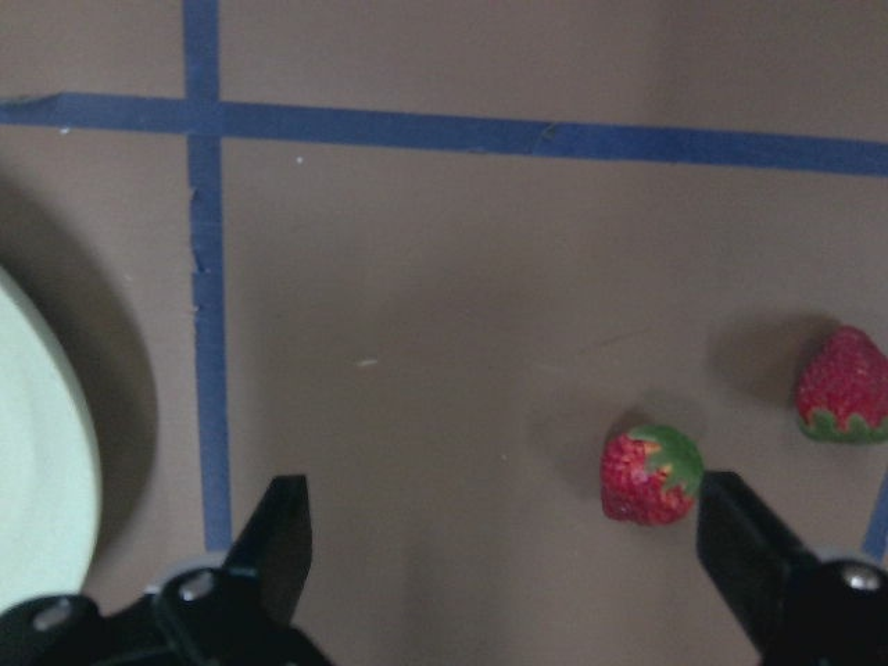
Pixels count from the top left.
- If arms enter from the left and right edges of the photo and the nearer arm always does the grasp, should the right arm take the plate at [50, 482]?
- no
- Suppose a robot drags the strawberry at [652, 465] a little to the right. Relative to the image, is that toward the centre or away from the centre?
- away from the centre
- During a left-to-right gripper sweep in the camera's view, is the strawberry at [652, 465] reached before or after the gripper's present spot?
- after
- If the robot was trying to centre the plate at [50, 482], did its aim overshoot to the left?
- no
